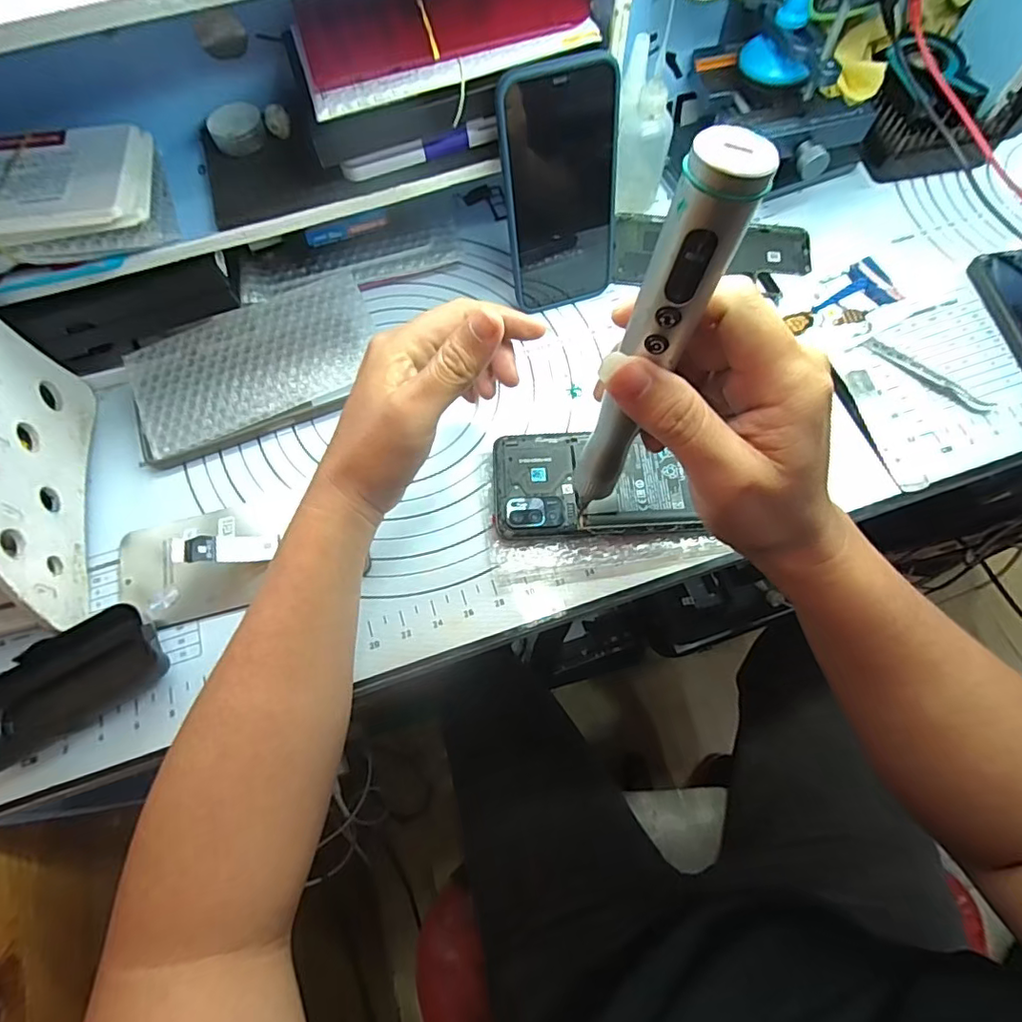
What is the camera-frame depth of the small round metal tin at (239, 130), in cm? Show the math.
Edge pixels: (205, 129), (265, 129)
True size across the view: about 3.9 cm
Size in the image = 265 - 205 = 60 px
Focal length: about 550 px
Distance = focal length * true size / size in the image = 550 * 3.9 / 60 = 35.8 cm
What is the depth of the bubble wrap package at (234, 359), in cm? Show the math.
Edge pixels: (136, 413), (371, 327)
True size across the view: about 18.1 cm
Size in the image = sqrt((371 - 136)^2 + (413 - 327)^2) = 250 px
Distance = focal length * true size / size in the image = 550 * 18.1 / 250 = 39.8 cm
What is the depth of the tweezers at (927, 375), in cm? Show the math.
Edge pixels: (863, 341), (989, 412)
True size across the view: about 10.2 cm
Size in the image = sqrt((989 - 863)^2 + (412 - 341)^2) = 145 px
Distance = focal length * true size / size in the image = 550 * 10.2 / 145 = 38.7 cm
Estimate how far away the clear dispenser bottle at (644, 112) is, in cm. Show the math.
Edge pixels: (646, 33), (636, 213)
True size across the view: about 14.0 cm
Size in the image = sqrt((646 - 636)^2 + (213 - 33)^2) = 180 px
Distance = focal length * true size / size in the image = 550 * 14.0 / 180 = 42.8 cm
